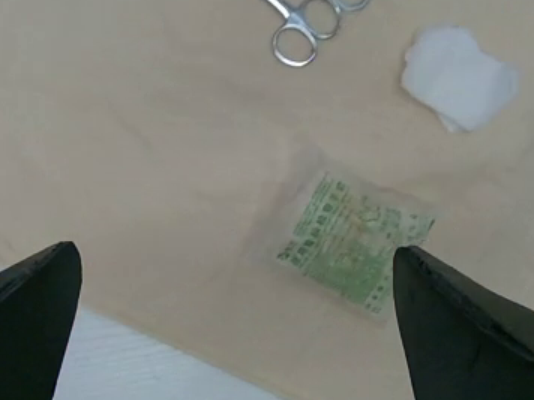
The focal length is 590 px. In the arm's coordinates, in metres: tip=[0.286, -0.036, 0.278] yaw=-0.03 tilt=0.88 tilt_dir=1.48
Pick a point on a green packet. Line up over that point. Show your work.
Green packet: at (345, 225)
Spot straight below the gripper: (226, 209)
Offset right in the image ≈ 0.077 m
Offset up in the image ≈ -0.009 m
Image right, in the arm's axes = (cos(yaw), sin(yaw)) = (cos(-0.03), sin(-0.03)) = (1.000, -0.030)
Image up, in the arm's axes = (-sin(yaw), cos(yaw)) = (0.030, 1.000)
Move = offset right · image right + offset up · image up = 0.077 · (1.000, -0.030) + (-0.009) · (0.030, 1.000) = (0.077, -0.011) m
Goal = tip + move = (0.286, -0.036) + (0.077, -0.011) = (0.363, -0.047) m
Length of the move = √(0.077² + (-0.011)²) = 0.078 m
Lined up before the move (within 0.02 m)? 0.078 ≥ 0.02, so no
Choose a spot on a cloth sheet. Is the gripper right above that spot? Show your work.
Cloth sheet: at (26, 68)
Spot straight below the gripper: (226, 209)
Offset right in the image ≈ -0.134 m
Offset up in the image ≈ 0.093 m
Image right, in the arm's axes = (cos(yaw), sin(yaw)) = (cos(-0.03), sin(-0.03)) = (1.000, -0.030)
Image up, in the arm's axes = (-sin(yaw), cos(yaw)) = (0.030, 1.000)
Move = offset right · image right + offset up · image up = -0.134 · (1.000, -0.030) + 0.093 · (0.030, 1.000) = (-0.131, 0.097) m
Goal = tip + move = (0.286, -0.036) + (-0.131, 0.097) = (0.155, 0.061) m
Length of the move = √((-0.131)² + 0.097²) = 0.163 m
Lined up (within 0.02 m)? 0.163 ≥ 0.02, so no
